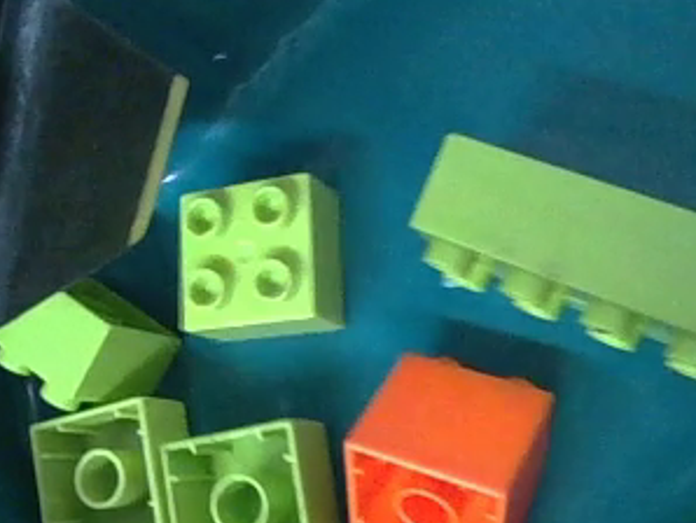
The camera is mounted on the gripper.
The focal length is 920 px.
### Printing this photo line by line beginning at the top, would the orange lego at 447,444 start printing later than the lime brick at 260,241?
yes

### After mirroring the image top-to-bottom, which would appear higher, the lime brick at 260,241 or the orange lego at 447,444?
the orange lego

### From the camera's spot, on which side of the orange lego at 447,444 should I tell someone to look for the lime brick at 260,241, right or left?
left

